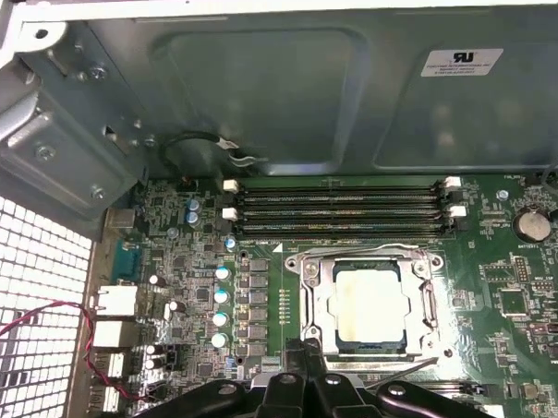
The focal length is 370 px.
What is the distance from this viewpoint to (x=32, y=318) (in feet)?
0.539

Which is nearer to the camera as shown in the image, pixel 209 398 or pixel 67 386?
pixel 209 398

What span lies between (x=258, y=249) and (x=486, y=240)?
15.2 centimetres

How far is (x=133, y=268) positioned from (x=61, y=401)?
0.083 metres

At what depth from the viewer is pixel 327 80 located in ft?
0.563

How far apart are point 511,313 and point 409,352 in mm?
71

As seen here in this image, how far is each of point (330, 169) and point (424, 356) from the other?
0.134 metres

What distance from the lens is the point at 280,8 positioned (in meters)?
0.121

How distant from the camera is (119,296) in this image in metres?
0.209

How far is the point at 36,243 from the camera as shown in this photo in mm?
167

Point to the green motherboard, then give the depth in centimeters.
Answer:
(522, 338), 21.9 centimeters

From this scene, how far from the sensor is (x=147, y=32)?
0.472 feet

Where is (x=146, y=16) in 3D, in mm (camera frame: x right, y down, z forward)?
(-45, -65, 123)

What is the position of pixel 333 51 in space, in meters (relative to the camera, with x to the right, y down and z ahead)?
(0.023, -0.066, 0.153)

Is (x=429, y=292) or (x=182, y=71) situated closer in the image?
(x=182, y=71)

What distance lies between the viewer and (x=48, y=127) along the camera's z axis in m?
0.142

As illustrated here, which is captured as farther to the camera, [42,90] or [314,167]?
[314,167]

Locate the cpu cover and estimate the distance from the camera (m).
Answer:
(311, 296), 0.228 m

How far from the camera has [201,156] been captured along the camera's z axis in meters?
0.236
